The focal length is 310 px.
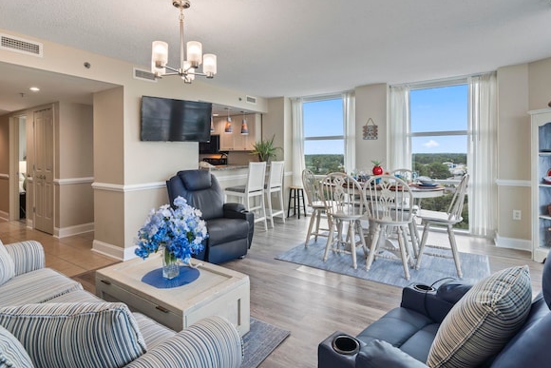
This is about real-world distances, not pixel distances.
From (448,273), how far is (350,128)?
3.30m

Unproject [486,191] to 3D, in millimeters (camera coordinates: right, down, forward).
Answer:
(3200, 112, 4822)

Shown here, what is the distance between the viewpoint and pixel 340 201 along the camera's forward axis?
3.74m

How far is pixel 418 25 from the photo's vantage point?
2.90m

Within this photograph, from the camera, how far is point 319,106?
6455mm

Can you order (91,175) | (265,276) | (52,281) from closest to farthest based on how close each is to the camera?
(52,281) → (265,276) → (91,175)

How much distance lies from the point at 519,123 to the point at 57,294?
5419mm

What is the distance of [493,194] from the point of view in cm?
478

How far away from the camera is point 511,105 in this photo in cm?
432

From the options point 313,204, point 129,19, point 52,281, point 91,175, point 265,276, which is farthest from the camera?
point 91,175

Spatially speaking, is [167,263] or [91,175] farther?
[91,175]

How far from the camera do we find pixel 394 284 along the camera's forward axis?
310 cm

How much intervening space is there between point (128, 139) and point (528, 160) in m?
5.25

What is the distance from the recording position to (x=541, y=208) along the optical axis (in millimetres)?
3927

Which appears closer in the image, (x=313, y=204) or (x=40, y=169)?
(x=313, y=204)

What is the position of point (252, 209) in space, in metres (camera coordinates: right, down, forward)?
(-0.40, 0.44, 5.31)

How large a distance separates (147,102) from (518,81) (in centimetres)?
496

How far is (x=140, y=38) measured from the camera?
3066 millimetres

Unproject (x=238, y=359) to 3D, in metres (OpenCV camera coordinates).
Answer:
(-0.15, 0.70, 1.25)

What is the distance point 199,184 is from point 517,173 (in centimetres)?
432

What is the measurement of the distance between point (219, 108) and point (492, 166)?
464 cm

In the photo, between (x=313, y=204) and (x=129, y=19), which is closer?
(x=129, y=19)

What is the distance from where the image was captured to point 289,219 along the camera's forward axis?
627 cm
